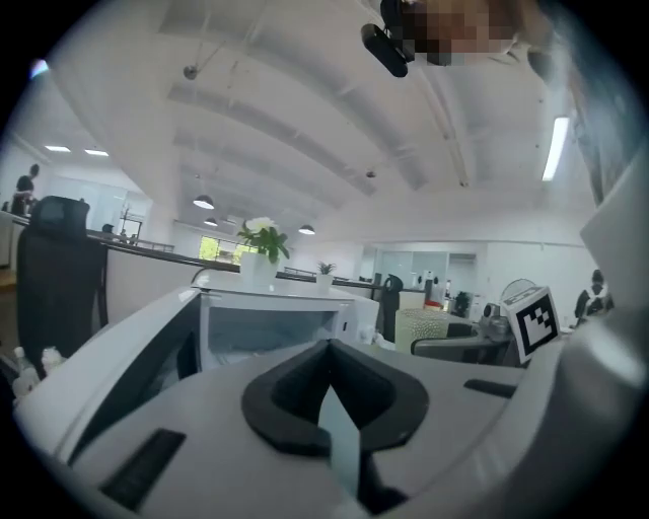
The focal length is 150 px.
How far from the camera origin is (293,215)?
5391 millimetres

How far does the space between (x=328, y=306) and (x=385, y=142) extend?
3.255m

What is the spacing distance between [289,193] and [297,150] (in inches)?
63.47

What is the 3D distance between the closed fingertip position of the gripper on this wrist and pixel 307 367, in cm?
3.9

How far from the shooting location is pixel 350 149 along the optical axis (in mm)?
2768

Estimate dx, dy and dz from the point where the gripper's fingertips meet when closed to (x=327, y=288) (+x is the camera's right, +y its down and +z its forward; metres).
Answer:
(-0.005, 0.032, 0.361)

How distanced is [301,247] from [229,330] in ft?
18.235

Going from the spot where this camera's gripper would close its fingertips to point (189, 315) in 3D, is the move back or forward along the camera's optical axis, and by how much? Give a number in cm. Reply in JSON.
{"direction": "forward", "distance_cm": 2.1}

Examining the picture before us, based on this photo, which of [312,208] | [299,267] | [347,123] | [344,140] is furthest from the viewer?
[299,267]

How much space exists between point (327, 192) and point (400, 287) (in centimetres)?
376.9

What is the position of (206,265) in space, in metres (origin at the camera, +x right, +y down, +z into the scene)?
(-0.547, 0.018, 0.597)

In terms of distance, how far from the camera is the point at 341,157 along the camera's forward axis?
3027 millimetres

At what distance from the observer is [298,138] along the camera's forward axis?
262.8 cm

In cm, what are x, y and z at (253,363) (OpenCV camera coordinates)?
(-3.9, 5.5, 6.9)

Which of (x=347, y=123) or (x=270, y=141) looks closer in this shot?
(x=347, y=123)

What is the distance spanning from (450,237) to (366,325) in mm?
3528

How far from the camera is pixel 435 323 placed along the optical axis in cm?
16.4

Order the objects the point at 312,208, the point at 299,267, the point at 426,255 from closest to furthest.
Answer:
the point at 426,255
the point at 312,208
the point at 299,267

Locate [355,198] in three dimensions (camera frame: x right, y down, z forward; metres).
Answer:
(0.907, -1.955, 4.509)

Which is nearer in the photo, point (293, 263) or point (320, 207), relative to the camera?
point (320, 207)

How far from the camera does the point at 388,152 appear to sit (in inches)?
99.91

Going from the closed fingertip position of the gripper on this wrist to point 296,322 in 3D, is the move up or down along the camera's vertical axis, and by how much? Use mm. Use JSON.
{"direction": "down", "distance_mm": 161}

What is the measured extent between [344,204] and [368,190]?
1.127m

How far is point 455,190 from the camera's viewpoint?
268.4cm

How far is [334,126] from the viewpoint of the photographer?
2.276m

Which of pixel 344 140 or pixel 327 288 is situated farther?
pixel 344 140

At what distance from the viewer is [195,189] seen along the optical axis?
3.605 m
